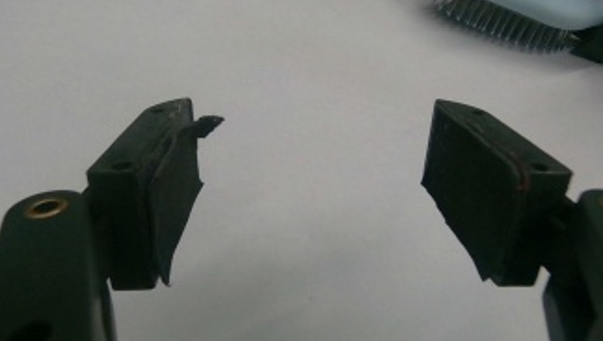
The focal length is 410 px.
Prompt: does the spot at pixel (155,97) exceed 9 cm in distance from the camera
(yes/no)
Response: Yes

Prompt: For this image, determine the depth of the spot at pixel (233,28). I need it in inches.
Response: Around 9.9 in

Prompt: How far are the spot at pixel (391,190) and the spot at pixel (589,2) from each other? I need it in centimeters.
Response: Around 21.3 cm

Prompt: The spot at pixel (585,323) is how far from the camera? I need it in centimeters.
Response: Around 6.6 cm

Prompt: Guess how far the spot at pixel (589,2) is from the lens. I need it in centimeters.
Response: Around 26.9 cm

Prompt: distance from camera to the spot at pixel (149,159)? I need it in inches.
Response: Around 3.0 in

